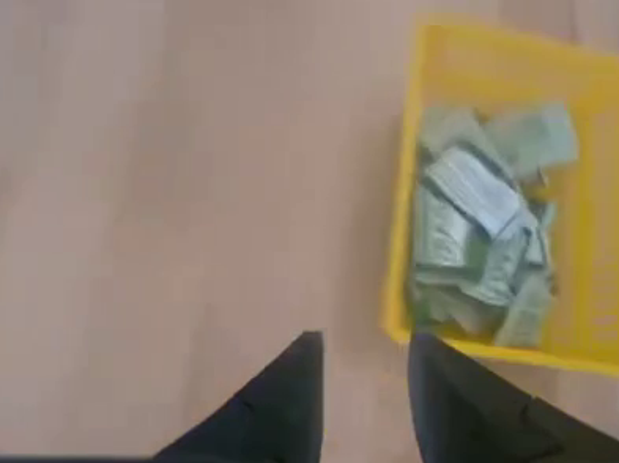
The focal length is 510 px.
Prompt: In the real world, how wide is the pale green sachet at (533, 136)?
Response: about 4.1 centimetres

